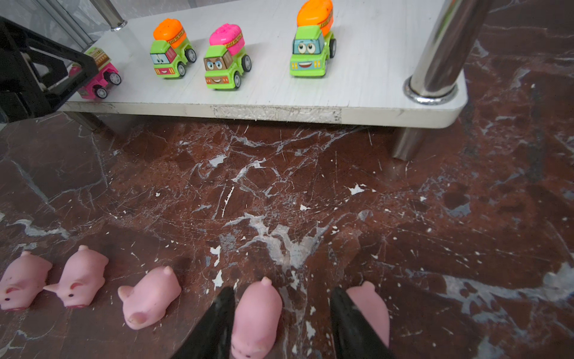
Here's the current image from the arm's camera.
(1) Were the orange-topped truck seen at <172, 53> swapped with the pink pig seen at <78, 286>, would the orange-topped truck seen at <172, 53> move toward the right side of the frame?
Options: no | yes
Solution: no
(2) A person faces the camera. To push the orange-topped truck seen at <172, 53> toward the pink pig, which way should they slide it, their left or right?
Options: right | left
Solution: right
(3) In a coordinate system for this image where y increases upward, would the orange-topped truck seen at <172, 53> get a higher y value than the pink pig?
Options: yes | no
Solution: yes
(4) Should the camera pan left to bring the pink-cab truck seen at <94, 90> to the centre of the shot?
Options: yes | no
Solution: yes
